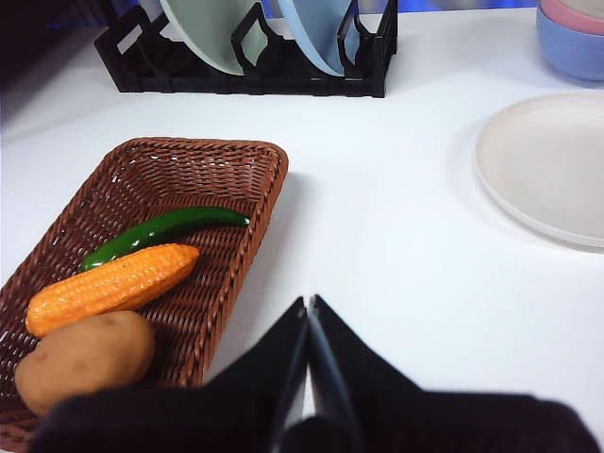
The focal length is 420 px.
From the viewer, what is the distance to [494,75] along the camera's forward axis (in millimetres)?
553

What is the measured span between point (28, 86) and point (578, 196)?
0.832 m

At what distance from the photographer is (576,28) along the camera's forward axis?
445mm

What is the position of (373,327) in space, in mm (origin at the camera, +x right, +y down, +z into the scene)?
(52, 84, 348)

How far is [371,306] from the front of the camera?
1.186 feet

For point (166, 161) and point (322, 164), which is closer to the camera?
point (166, 161)

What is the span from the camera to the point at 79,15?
0.856m

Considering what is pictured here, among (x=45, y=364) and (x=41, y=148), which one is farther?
(x=41, y=148)

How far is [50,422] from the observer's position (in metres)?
0.053

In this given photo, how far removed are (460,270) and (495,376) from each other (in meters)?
0.093

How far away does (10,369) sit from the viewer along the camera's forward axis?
32.9cm

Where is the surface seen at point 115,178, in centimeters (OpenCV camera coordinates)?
(-19.5, -4.7, 42.9)

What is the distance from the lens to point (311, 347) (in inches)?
4.48

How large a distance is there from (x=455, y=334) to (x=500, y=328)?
3.5 centimetres

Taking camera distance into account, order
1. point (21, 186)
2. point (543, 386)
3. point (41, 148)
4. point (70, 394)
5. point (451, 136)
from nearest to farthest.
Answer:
point (70, 394), point (543, 386), point (451, 136), point (21, 186), point (41, 148)

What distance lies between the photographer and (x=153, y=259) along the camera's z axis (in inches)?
13.81

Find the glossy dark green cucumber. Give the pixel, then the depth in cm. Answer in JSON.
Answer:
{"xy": [161, 233], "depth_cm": 39.2}

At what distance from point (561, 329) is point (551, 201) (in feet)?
0.430
